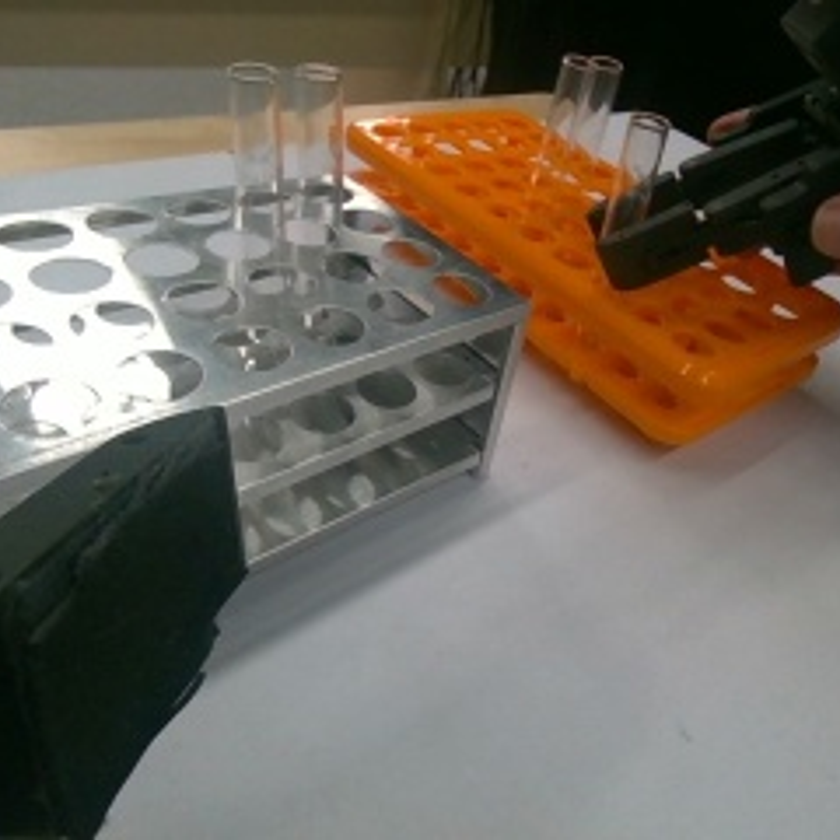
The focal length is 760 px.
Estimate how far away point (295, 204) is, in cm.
25.3
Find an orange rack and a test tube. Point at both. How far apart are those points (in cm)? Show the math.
Orange rack: at (687, 348), depth ≈ 30.1 cm
Test tube: at (642, 148), depth ≈ 27.5 cm
Gap in the image plane ≈ 7.3 cm
Depth gap = 30.1 - 27.5 = 2.6 cm
Straight-line distance = sqrt(gap in the image plane^2 + depth gap^2) = sqrt(7.3^2 + 2.6^2) = 7.7 cm
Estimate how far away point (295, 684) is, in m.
0.203
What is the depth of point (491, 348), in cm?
25.0
